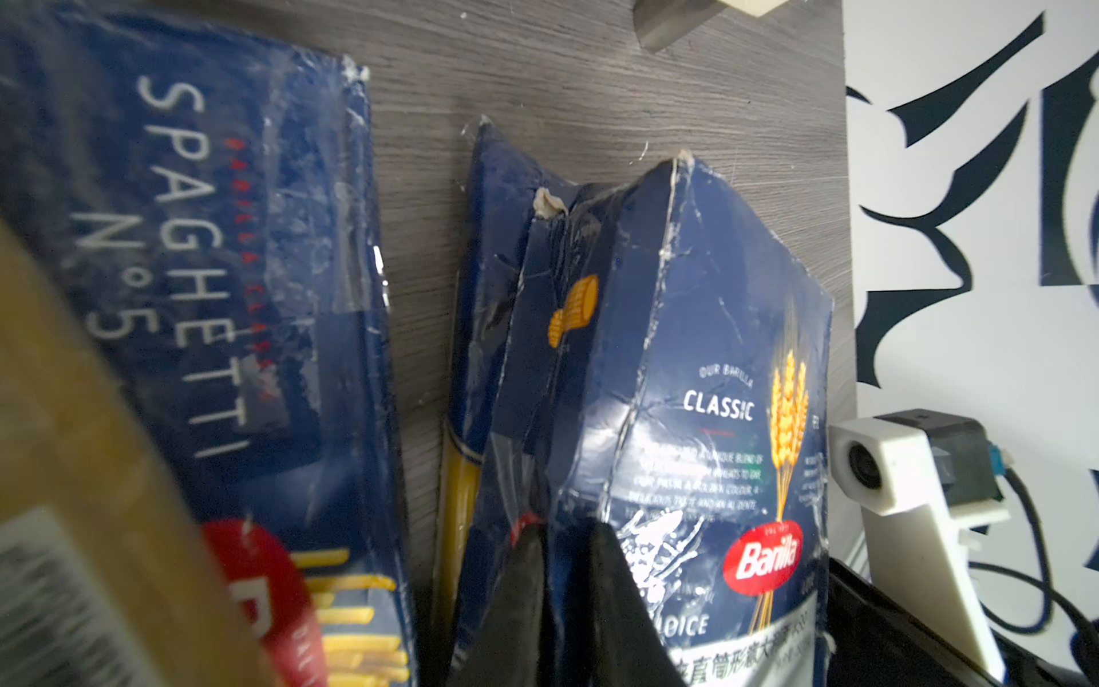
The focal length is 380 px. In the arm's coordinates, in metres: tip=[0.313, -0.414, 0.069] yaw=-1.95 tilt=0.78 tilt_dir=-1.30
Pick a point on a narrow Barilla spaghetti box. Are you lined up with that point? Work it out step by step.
Narrow Barilla spaghetti box: at (189, 192)
Where the gripper would land if it went straight down: (489, 500)
Gap right in the image ≈ -0.067 m
Gap up in the image ≈ 0.077 m
Image right, in the arm's axes = (cos(yaw), sin(yaw)) = (cos(-1.95), sin(-1.95)) = (-0.370, -0.929)
Image up, in the arm's axes = (-sin(yaw), cos(yaw)) = (0.929, -0.370)
Move = gap right × image right + gap up × image up = -0.067 × (-0.370, -0.929) + 0.077 × (0.929, -0.370) = (0.096, 0.034) m
Goal = tip + move = (0.313, -0.414) + (0.096, 0.034) = (0.409, -0.380) m
Length of the move = √(0.096² + 0.034²) = 0.102 m
Lined up (within 0.02 m)? 0.102 ≥ 0.02, so no
